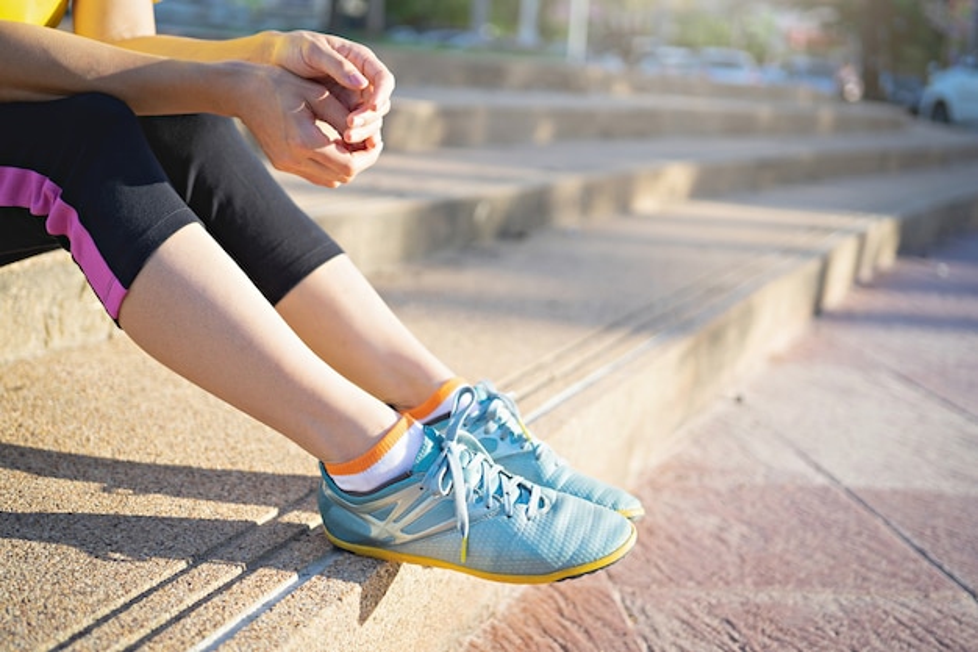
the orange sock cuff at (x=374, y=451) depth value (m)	1.25
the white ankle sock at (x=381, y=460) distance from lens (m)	1.26
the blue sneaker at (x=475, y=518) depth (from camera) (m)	1.27
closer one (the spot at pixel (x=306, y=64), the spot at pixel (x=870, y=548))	spot at pixel (x=306, y=64)
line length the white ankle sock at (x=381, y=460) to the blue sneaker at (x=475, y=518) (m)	0.09
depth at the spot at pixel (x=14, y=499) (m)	1.29
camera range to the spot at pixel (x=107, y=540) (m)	1.24
